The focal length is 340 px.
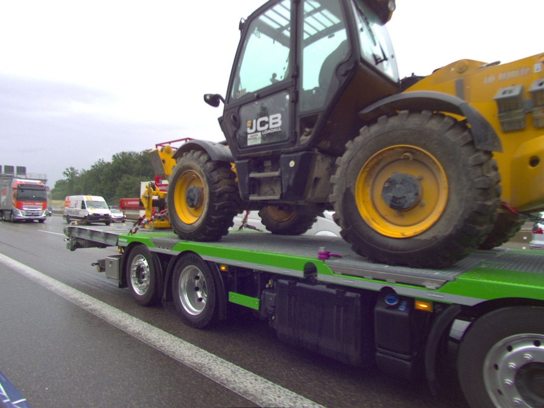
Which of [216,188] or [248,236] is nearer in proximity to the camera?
[216,188]

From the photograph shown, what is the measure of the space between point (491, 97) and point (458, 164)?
785 millimetres

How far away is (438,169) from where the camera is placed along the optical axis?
2.43m

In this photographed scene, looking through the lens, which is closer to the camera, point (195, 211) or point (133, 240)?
point (195, 211)

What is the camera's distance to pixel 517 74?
2764mm

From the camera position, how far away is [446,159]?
2415 mm

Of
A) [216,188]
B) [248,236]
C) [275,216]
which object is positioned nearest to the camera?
[216,188]

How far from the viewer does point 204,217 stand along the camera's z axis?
13.8ft

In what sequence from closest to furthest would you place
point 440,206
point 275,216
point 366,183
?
point 440,206
point 366,183
point 275,216

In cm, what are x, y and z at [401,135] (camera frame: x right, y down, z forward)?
(97, -50, 257)

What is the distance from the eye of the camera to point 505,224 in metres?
2.50

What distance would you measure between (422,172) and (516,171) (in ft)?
2.10

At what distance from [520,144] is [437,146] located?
0.57 meters

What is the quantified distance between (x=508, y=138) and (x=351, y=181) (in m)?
1.20

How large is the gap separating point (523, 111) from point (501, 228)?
0.94 meters

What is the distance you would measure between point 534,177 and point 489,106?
0.69 meters

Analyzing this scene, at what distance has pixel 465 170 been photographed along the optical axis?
2411mm

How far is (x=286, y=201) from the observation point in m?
3.74

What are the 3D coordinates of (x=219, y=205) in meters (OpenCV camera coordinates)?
(-0.67, 0.02, 4.31)

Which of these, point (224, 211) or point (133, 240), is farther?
point (133, 240)

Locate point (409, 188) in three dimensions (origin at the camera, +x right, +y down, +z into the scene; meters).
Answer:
(1.09, -0.12, 2.73)

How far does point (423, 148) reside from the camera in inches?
98.1

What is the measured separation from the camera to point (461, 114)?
258 centimetres
